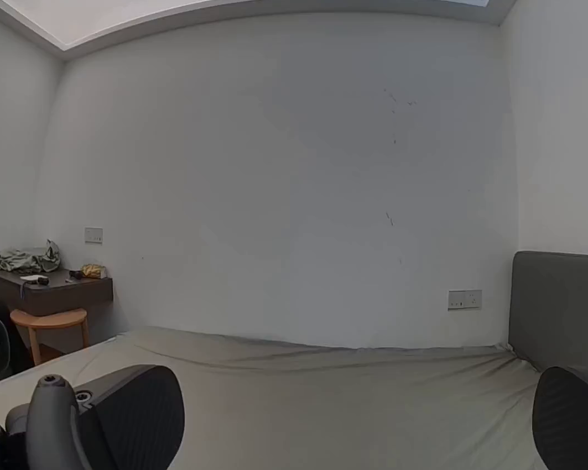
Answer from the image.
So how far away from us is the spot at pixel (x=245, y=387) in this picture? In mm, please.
1062 mm
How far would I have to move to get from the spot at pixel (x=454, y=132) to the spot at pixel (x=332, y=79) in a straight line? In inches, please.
27.3 in
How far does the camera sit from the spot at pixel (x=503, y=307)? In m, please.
1.305 m
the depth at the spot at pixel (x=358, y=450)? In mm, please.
686 mm
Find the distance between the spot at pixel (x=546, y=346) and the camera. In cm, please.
90.5 cm
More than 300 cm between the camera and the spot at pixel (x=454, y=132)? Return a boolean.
False
